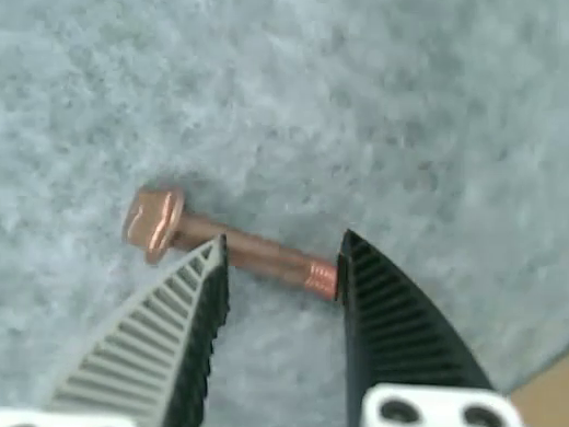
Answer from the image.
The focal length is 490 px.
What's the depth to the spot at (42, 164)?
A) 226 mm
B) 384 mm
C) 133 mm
C
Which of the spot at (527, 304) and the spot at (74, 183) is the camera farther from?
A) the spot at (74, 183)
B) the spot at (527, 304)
B
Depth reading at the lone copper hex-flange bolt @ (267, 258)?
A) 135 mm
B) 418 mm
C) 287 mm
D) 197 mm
A
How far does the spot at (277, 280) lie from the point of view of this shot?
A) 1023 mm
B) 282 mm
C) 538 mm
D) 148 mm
D
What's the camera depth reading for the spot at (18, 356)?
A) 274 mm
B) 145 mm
B
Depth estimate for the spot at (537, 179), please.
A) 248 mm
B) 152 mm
B
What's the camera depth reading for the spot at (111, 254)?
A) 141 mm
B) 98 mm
A
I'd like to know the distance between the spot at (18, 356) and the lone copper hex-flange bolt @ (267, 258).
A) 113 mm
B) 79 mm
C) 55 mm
B
